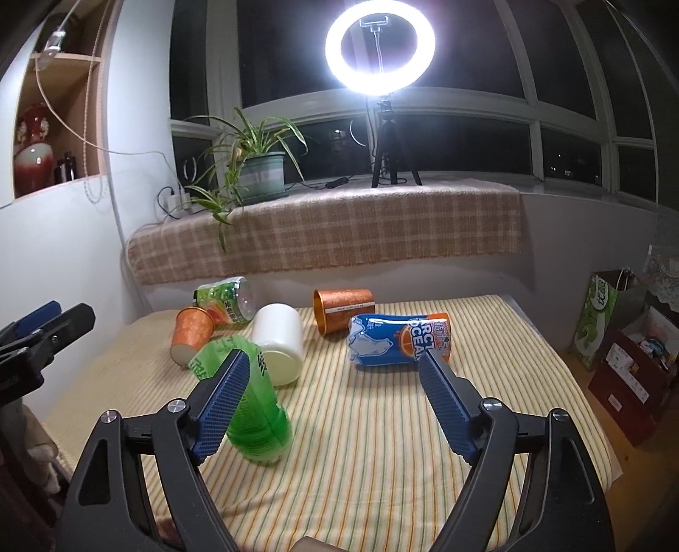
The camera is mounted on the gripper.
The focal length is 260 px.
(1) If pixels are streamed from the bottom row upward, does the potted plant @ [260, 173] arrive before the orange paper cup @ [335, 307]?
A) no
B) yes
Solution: A
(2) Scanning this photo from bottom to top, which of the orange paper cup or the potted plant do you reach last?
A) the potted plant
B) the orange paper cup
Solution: A
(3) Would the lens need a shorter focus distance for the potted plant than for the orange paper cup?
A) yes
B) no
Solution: B
